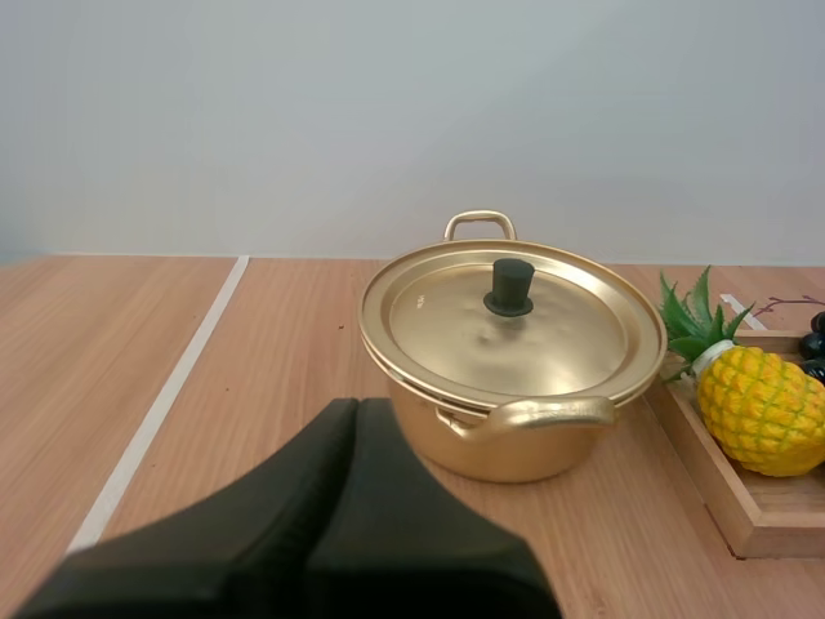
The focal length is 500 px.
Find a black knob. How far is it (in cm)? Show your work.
Location: (509, 285)
Edges: (508, 316), (510, 258)
Size in pixels = √((510 − 508)² + (316 − 258)²) = 58 px
Actual size ≈ 3.2 cm
Depth = focal length × actual size ÷ size in pixels = 500 × 3.2 ÷ 58 = 27.6 cm
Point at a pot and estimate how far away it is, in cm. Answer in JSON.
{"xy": [509, 388], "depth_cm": 23.7}
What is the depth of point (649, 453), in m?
0.296
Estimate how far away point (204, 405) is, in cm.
31.8
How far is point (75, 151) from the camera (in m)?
0.430
